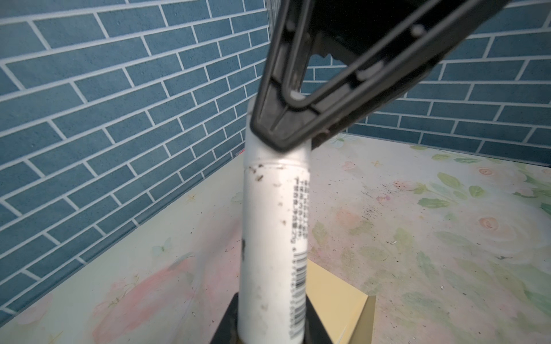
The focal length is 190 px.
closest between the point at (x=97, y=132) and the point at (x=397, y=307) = point at (x=397, y=307)
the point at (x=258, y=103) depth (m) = 0.062
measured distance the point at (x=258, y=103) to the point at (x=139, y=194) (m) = 0.543
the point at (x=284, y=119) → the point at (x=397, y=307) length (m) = 0.319
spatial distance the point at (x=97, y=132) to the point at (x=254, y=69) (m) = 0.472
